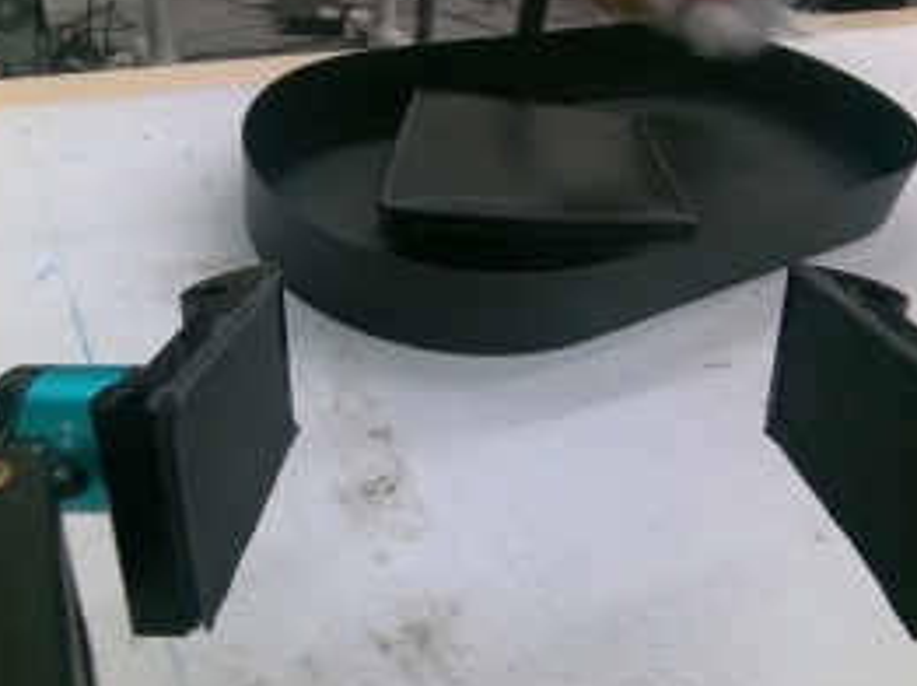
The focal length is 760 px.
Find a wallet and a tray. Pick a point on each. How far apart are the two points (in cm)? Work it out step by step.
Wallet: at (505, 166), depth: about 25.7 cm
Tray: at (792, 148), depth: about 36.6 cm
Offset across the image: about 14.8 cm
Depth offset = 36.6 - 25.7 = 10.9 cm
Distance = sqrt(offset across the image^2 + depth offset^2) = sqrt(14.8^2 + 10.9^2) = 18.4 cm
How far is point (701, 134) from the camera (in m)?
0.364
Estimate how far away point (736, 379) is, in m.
0.231
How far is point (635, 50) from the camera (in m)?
0.383
